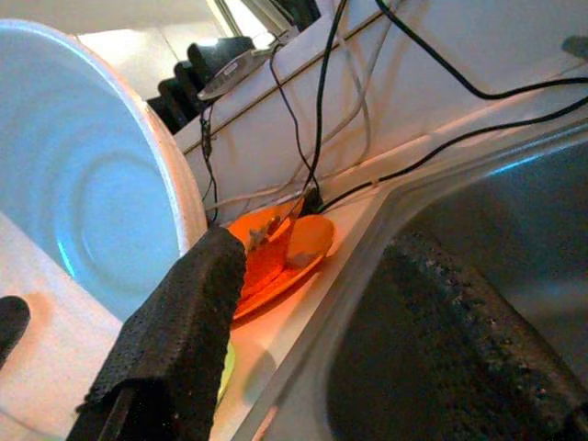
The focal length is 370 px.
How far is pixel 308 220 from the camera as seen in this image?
0.495 metres

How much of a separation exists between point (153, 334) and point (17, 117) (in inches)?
6.87

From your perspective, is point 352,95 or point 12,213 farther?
point 352,95

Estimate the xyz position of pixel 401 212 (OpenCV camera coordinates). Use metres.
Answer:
(0.119, -0.003, 0.407)

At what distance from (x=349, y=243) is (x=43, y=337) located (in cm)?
29.0

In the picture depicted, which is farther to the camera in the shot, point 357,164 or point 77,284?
point 357,164

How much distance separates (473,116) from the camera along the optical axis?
44.0 centimetres

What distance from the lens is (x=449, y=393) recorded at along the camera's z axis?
0.233 ft

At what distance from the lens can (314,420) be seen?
0.209m

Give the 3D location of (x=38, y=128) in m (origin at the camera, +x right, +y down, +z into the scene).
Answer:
(-0.129, -0.044, 0.183)

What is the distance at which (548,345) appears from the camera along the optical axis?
0.201 feet

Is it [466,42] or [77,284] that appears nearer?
[77,284]

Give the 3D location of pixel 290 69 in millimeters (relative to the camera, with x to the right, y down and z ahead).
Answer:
(-4, -202, 506)

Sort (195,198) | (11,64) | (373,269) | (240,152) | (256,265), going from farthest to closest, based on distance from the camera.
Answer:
1. (240,152)
2. (256,265)
3. (373,269)
4. (11,64)
5. (195,198)

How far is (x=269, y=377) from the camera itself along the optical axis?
0.267 meters

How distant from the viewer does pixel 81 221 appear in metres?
0.205

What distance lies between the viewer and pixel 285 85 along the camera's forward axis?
52.6cm

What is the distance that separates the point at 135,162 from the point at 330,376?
0.179 meters

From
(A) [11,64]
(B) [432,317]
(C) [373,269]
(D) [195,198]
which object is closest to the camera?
(B) [432,317]

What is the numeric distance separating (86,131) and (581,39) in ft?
1.259

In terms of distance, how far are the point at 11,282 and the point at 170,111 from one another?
59.9 cm

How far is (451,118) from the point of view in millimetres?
456

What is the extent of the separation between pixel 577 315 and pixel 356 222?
0.781 feet
